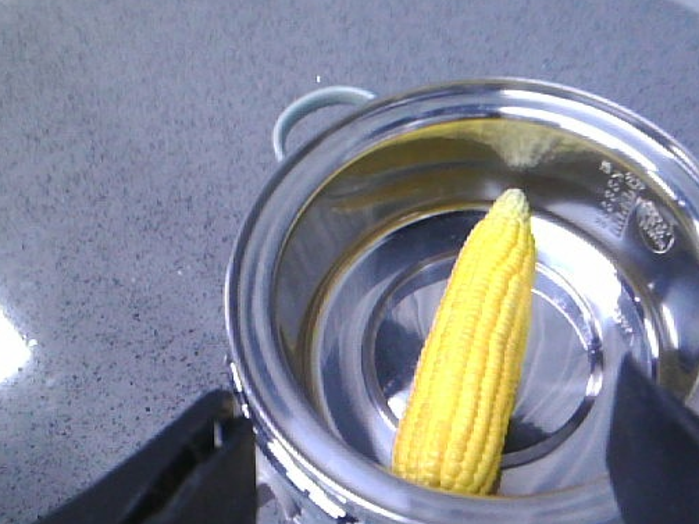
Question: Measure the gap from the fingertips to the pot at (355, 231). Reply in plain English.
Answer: Estimated at 28.0 cm.

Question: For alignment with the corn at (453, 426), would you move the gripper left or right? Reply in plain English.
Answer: Right, judging by the image.

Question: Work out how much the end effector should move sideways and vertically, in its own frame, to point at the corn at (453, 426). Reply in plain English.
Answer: It's 1.3 cm right and 10.9 cm down.

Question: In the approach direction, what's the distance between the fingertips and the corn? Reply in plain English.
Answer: The corn: 15.7 cm.

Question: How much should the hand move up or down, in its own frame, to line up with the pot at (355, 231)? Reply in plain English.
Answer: It's 5.8 cm down.

